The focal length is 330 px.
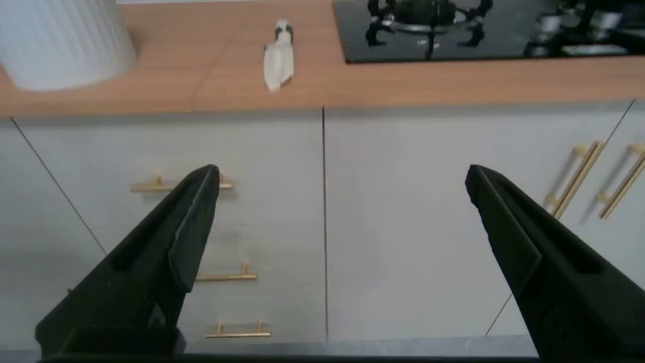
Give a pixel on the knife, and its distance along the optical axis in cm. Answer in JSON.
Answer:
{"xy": [279, 58], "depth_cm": 42.7}

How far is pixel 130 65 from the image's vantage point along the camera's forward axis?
1.485 ft

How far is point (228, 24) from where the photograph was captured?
23.87 inches

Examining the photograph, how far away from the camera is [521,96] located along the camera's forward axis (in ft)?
1.21

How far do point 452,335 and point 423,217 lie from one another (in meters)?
0.56

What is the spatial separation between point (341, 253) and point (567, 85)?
1.353 ft

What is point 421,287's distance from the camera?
2.281 ft

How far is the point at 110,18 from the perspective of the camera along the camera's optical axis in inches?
16.23

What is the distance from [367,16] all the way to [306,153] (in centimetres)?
33.5

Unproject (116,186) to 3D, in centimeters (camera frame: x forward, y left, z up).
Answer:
(46.3, 29.5, -0.5)

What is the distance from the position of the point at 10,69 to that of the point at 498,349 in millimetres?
1139

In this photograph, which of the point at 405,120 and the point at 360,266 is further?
the point at 360,266

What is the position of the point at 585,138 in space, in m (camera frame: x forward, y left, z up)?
(0.417, -0.341, 0.057)

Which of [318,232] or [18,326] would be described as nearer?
[318,232]

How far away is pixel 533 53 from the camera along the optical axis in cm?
43.9

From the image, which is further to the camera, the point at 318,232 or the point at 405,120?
the point at 318,232

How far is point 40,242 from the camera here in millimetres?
560

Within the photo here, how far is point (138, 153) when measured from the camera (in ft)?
1.37
